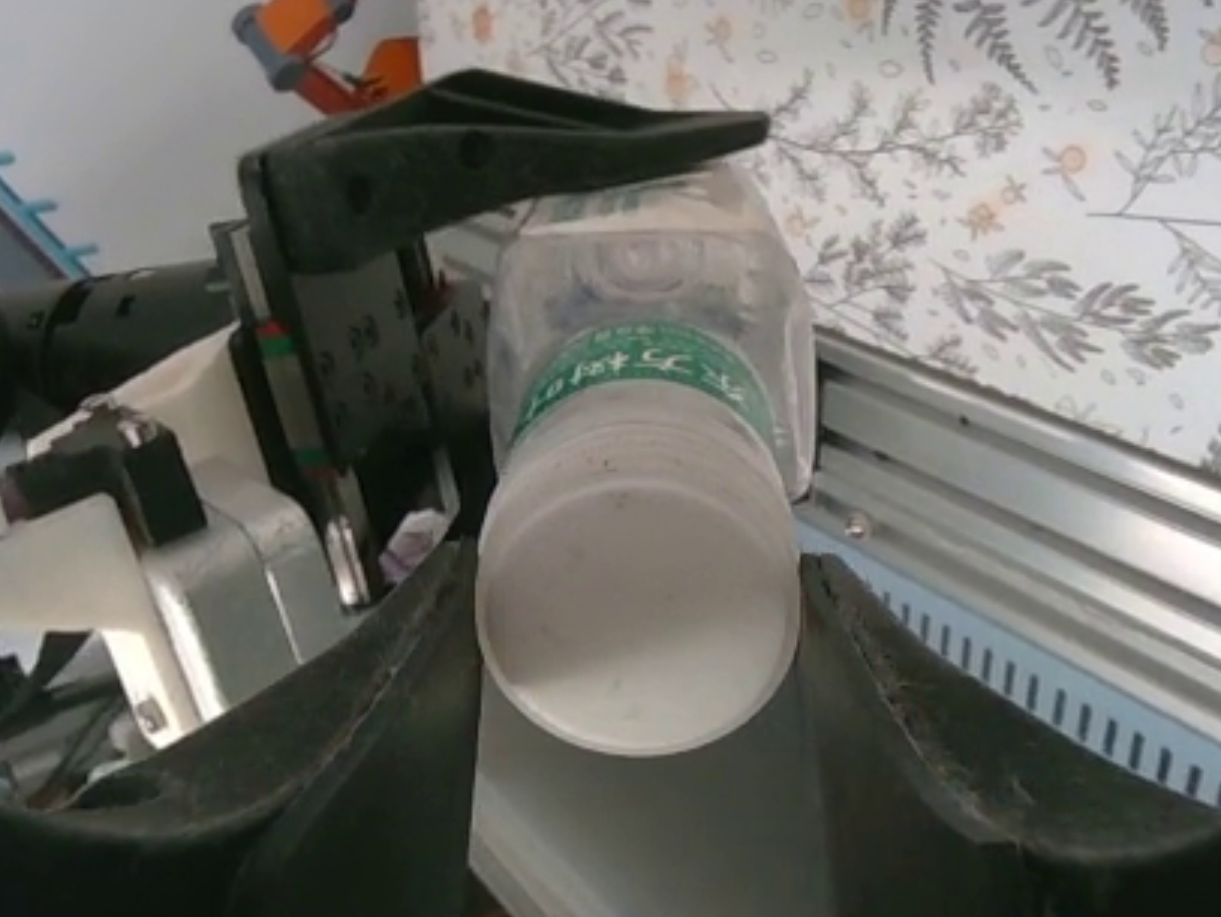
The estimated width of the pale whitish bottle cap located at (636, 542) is 1.5 inches.
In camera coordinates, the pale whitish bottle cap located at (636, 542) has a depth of 5.4 inches.
